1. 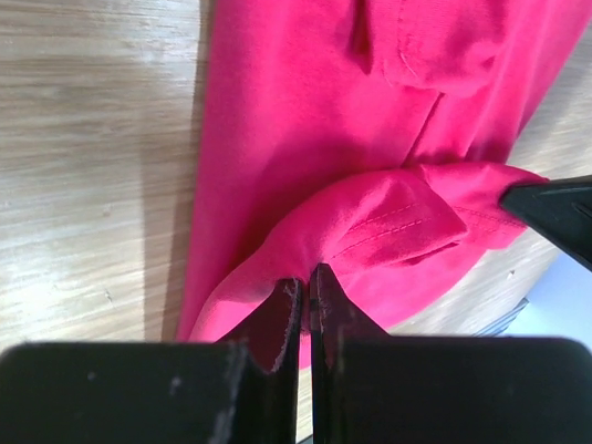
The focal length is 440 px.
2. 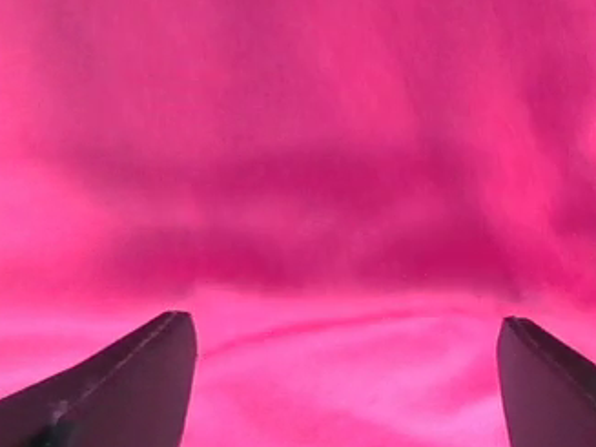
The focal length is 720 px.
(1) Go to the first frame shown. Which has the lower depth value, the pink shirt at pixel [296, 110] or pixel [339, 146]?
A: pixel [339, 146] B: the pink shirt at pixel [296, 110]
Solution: B
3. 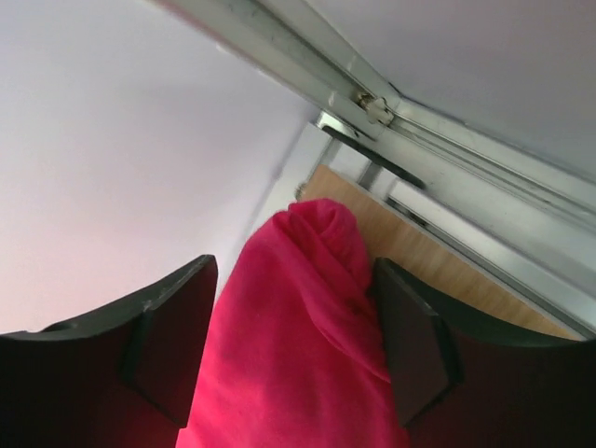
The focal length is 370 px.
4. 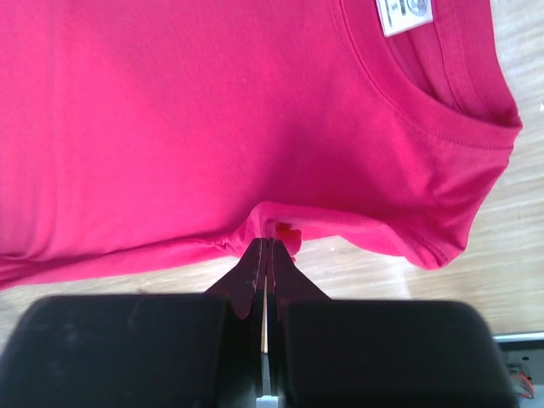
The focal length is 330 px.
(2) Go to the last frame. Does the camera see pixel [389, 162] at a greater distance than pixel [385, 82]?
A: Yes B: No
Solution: A
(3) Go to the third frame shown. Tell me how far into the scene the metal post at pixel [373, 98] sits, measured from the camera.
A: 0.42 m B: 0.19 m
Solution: B
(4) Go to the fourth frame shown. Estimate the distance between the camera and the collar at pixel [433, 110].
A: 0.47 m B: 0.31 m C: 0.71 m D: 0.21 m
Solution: D
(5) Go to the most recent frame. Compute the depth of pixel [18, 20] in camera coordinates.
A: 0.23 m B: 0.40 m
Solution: A
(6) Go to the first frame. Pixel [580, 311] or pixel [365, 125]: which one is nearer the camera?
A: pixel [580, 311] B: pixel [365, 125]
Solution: B
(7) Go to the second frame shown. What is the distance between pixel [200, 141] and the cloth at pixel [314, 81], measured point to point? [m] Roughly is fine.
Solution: 0.03 m.
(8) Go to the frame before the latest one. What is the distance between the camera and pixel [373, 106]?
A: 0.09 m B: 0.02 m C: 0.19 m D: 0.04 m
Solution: C
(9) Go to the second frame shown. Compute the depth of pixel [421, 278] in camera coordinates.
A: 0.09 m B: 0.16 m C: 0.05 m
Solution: B
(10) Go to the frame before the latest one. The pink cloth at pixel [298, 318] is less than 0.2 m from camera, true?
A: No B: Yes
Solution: B
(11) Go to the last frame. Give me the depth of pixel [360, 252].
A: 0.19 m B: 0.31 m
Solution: B
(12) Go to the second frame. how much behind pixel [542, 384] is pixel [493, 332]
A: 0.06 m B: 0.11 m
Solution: A
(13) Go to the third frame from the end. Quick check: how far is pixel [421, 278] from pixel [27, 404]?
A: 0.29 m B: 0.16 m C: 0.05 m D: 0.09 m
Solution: D
